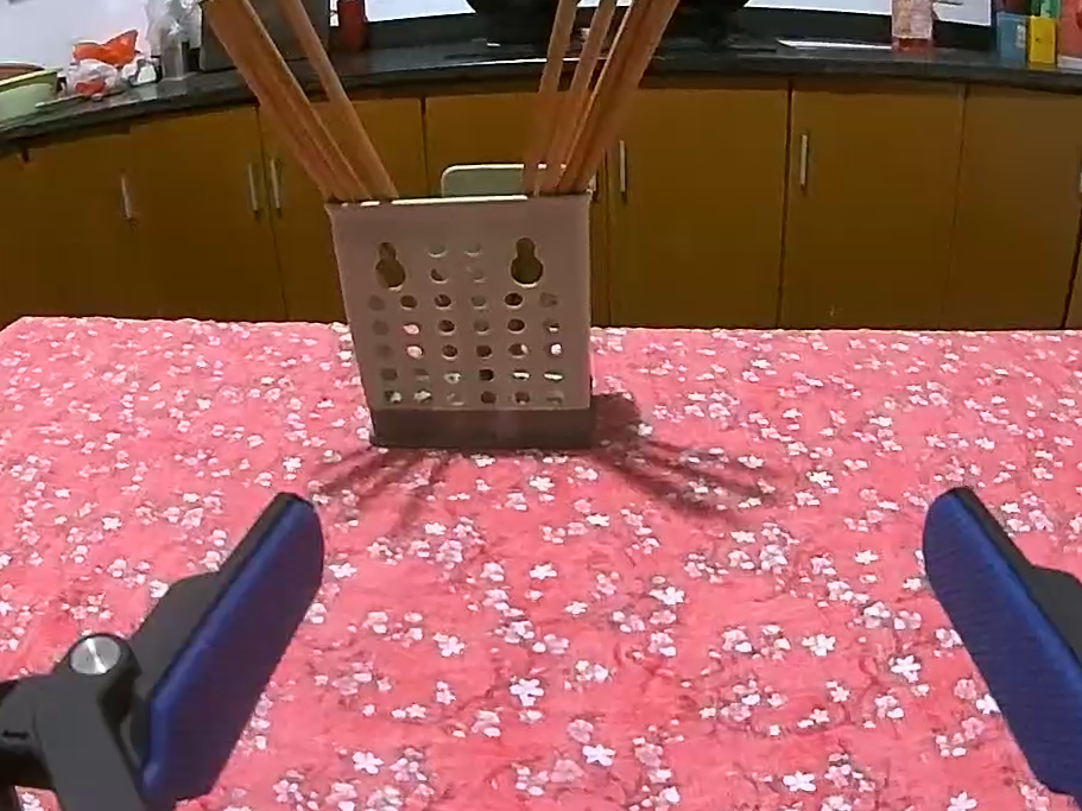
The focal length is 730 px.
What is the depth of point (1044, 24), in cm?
170.2
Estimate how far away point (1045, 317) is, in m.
1.669
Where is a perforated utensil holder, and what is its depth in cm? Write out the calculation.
Pixel: (466, 298)
Edges: (349, 324), (589, 320)
Apparent span = sqrt((589 - 349)^2 + (324 - 320)^2) = 240 px
True span ≈ 12.8 cm
Distance from the camera = focal length * true span / apparent span = 730 * 12.8 / 240 = 38.9 cm
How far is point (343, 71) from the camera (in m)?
1.438
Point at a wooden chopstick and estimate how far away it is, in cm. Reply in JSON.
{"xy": [387, 190], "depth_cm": 34.6}
